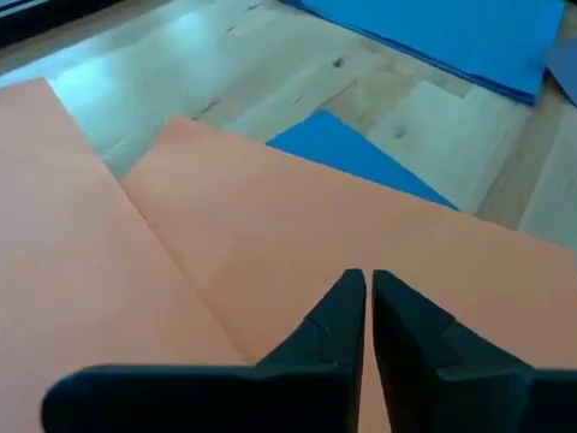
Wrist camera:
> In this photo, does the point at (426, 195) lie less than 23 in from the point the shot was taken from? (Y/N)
Y
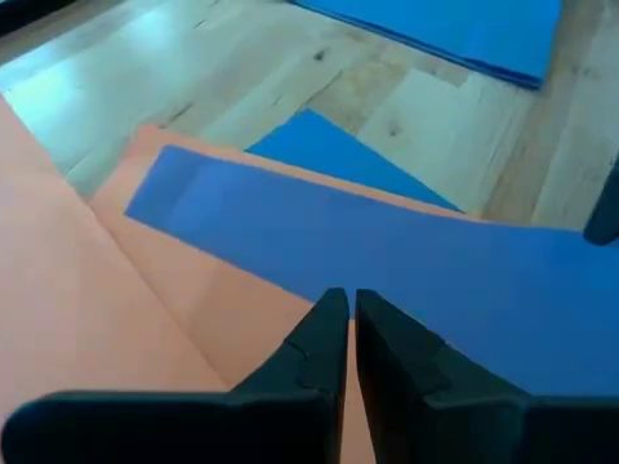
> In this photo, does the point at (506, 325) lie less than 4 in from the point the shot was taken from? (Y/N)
N
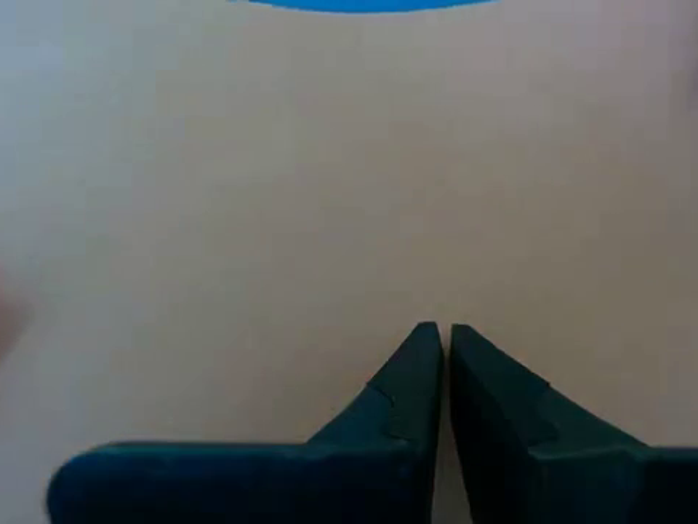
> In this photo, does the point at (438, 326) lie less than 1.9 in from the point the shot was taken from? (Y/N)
N
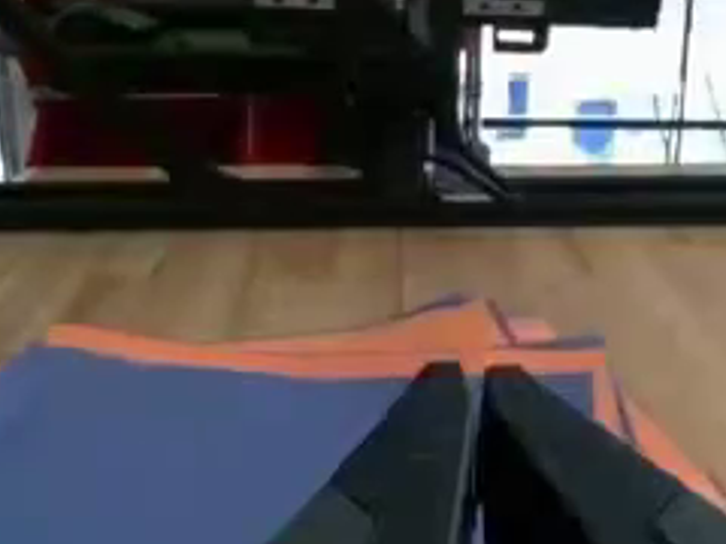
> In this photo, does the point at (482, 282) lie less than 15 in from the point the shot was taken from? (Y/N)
N
